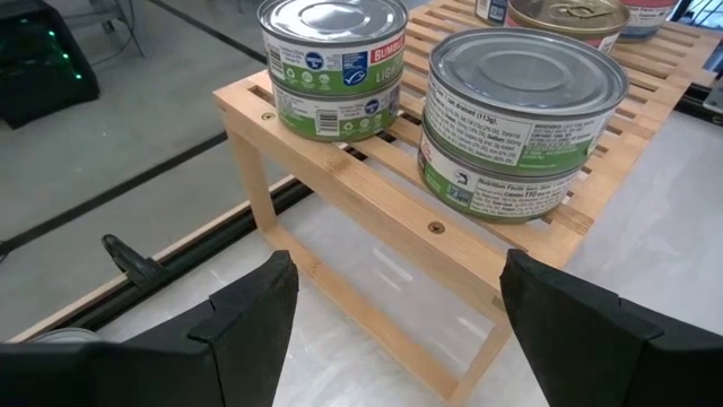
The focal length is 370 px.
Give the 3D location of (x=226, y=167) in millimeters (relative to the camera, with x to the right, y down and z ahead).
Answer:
(-623, -177, 1643)

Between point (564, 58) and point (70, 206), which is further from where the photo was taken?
point (70, 206)

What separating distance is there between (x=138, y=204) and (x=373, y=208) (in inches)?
62.89

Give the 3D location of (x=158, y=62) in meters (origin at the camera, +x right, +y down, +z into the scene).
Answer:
(-1.316, -0.922, 2.312)

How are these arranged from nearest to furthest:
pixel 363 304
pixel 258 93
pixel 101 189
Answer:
1. pixel 258 93
2. pixel 363 304
3. pixel 101 189

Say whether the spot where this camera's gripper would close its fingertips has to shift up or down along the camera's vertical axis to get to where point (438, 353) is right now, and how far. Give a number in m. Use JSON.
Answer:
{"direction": "down", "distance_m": 0.106}

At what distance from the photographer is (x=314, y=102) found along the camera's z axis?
20.7 cm

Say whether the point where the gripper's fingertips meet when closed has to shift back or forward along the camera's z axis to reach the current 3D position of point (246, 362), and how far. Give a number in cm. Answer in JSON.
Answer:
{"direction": "back", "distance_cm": 3.8}

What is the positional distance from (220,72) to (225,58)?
0.662 feet

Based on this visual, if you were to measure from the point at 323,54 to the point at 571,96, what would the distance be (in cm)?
11.7

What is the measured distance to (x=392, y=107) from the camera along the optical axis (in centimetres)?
23.3

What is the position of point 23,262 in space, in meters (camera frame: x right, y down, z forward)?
(-1.230, 0.200, 1.302)

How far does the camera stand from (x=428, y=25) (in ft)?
1.18

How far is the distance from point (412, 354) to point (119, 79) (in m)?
2.55

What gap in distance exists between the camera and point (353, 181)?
0.21 metres

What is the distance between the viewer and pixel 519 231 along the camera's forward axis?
18.3cm

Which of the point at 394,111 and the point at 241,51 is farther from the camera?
the point at 241,51

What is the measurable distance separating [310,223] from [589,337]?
1.162ft

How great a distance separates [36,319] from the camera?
1.16m

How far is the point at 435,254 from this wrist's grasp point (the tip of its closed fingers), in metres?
0.07

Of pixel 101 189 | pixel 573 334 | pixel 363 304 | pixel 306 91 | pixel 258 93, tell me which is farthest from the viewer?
pixel 101 189

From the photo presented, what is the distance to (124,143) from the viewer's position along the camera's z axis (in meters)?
1.76

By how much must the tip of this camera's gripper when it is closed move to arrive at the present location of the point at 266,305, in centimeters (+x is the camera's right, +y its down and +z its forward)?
(-3.2, 0.2, -3.0)

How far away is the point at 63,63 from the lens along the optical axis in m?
1.86

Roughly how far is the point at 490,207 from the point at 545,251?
34 millimetres

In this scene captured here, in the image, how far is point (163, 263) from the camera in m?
0.35

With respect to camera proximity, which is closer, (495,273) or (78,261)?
(495,273)
